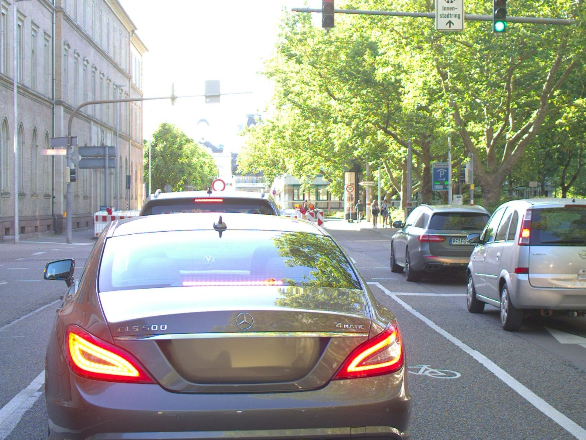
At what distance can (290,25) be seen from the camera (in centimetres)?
7106

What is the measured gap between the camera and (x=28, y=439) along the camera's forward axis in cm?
811

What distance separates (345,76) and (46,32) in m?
23.5

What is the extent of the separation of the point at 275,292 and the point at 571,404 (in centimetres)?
430

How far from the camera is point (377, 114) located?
69230 millimetres

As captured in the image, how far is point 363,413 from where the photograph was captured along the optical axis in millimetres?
5694

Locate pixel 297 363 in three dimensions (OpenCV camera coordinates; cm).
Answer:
(2, 65, 574)

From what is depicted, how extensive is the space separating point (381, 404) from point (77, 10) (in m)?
55.4

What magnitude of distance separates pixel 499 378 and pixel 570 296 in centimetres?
369

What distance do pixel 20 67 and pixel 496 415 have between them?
39901mm

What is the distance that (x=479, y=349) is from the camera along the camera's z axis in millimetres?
13137

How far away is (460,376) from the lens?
11112 mm

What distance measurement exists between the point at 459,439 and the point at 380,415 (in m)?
2.50

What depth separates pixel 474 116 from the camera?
5465 centimetres

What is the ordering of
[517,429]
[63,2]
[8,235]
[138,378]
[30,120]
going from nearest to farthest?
1. [138,378]
2. [517,429]
3. [8,235]
4. [30,120]
5. [63,2]

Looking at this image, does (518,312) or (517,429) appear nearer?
(517,429)

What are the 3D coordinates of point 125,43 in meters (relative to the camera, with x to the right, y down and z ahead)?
(-10.29, -10.75, 76.88)

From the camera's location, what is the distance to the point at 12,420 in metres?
8.82

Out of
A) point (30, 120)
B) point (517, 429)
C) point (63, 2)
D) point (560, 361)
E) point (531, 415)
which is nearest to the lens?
point (517, 429)

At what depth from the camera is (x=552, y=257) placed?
14447 mm

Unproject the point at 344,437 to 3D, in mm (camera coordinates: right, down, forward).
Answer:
(238, 991, 5778)

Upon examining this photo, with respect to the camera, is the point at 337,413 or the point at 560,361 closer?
the point at 337,413

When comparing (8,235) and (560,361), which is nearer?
(560,361)
